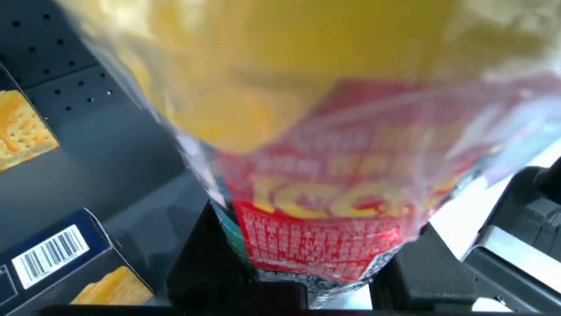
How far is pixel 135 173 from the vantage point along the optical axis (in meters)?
0.30

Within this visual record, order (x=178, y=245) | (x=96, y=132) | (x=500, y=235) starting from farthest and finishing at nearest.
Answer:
(x=500, y=235), (x=96, y=132), (x=178, y=245)

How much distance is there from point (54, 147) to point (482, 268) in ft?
1.90

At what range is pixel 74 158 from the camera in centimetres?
30.6

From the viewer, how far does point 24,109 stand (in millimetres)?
266

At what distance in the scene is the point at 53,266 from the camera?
0.14 m

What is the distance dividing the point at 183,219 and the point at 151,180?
60mm

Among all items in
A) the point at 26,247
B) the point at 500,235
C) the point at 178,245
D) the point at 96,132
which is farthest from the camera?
the point at 500,235

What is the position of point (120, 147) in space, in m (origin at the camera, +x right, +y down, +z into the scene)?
(-0.180, -0.015, 0.322)

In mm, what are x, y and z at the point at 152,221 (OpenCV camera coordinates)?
(-120, 57, 270)

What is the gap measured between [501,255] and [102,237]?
0.50 m

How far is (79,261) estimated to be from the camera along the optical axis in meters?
0.15

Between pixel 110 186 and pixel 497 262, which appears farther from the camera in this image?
pixel 497 262

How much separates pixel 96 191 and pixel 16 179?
8.0 centimetres

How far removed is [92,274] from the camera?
0.509 ft

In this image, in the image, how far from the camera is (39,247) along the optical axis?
14.7 centimetres

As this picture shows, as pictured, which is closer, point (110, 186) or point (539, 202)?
point (110, 186)

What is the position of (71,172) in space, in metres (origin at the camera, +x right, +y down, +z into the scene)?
(-0.217, 0.011, 0.296)

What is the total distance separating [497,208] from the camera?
19.27 inches

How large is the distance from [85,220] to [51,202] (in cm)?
15.8

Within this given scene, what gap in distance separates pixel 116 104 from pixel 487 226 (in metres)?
0.58

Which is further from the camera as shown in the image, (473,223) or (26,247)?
(473,223)

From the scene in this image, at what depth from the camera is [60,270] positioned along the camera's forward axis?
0.14 metres
